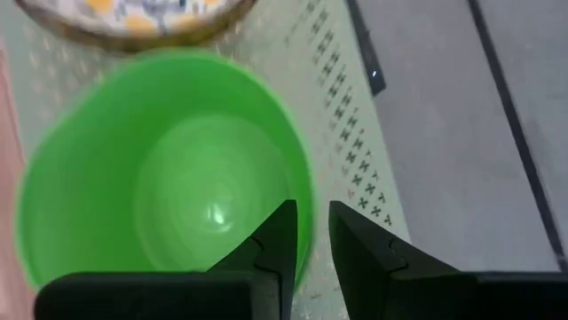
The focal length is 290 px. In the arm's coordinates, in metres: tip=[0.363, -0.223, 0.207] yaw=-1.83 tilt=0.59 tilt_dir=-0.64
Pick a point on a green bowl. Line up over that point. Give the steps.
Green bowl: pixel (170, 164)
Spot straight below the gripper: (272, 214)
Error right in the picture ≈ -0.061 m
Error up in the picture ≈ 0.027 m
Picture right, in the arm's axes = (cos(yaw), sin(yaw)) = (cos(-1.83), sin(-1.83)) = (-0.256, -0.967)
Picture up, in the arm's axes = (-sin(yaw), cos(yaw)) = (0.967, -0.256)
Move = error right × picture right + error up × picture up = -0.061 × (-0.256, -0.967) + 0.027 × (0.967, -0.256) = (0.042, 0.052) m
Goal = tip + move = (0.363, -0.223) + (0.042, 0.052) = (0.405, -0.171) m
Length of the move = √(0.042² + 0.052²) = 0.067 m
Already lined up (within 0.02 m)? 0.067 ≥ 0.02, so no
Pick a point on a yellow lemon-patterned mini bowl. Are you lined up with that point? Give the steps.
Yellow lemon-patterned mini bowl: pixel (170, 20)
Spot straight below the gripper: (272, 214)
Error right in the picture ≈ -0.063 m
Error up in the picture ≈ 0.099 m
Picture right, in the arm's axes = (cos(yaw), sin(yaw)) = (cos(-1.83), sin(-1.83)) = (-0.256, -0.967)
Picture up, in the arm's axes = (-sin(yaw), cos(yaw)) = (0.967, -0.256)
Move = error right × picture right + error up × picture up = -0.063 × (-0.256, -0.967) + 0.099 × (0.967, -0.256) = (0.112, 0.036) m
Goal = tip + move = (0.363, -0.223) + (0.112, 0.036) = (0.475, -0.187) m
Length of the move = √(0.112² + 0.036²) = 0.118 m
Lined up (within 0.02 m)? 0.118 ≥ 0.02, so no
